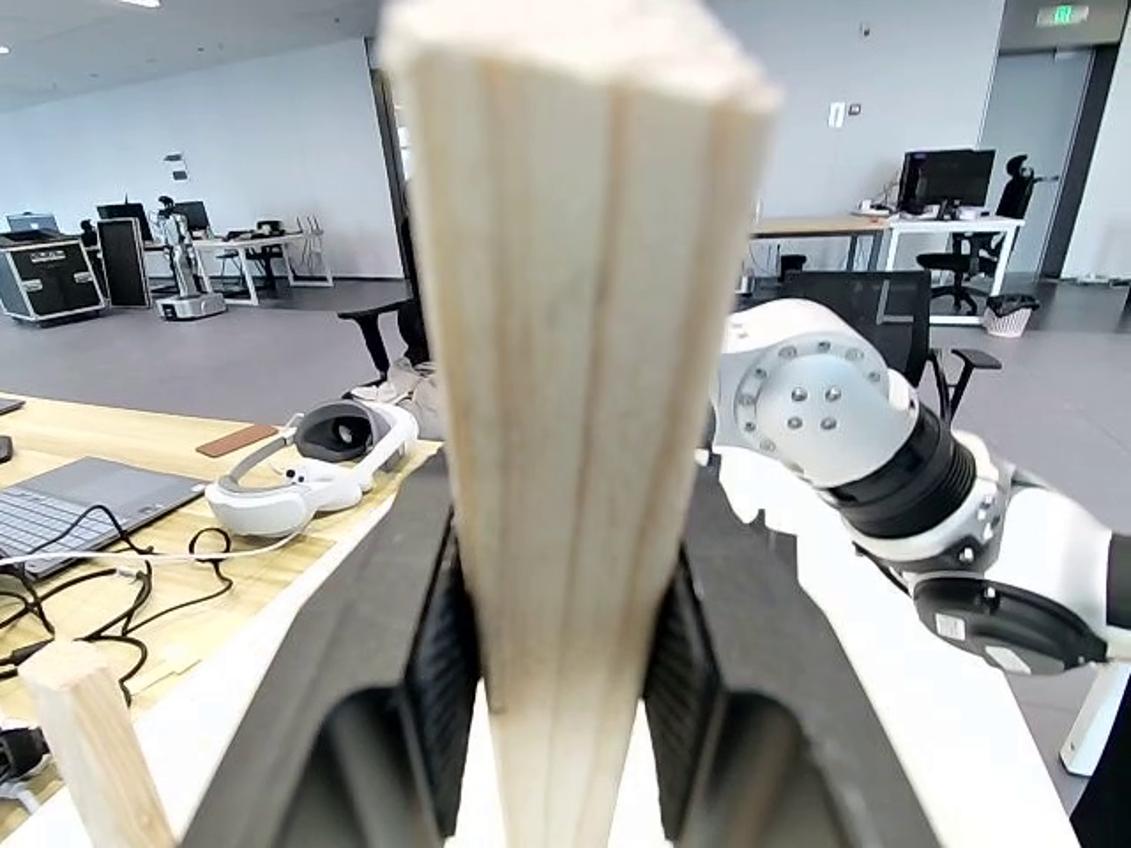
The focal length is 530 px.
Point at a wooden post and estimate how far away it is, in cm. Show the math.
Location: (68, 679)
Edge pixels: (59, 766), (134, 735)
Apparent span = √((134 - 59)² + (766 - 735)²) = 81 px
True span ≈ 3.3 cm
Distance = focal length × true span / apparent span = 530 × 3.3 / 81 = 21.6 cm
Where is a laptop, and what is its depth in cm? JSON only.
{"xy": [41, 507], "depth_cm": 78.3}
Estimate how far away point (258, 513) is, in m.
0.660
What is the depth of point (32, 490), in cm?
84.1
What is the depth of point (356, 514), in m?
0.743
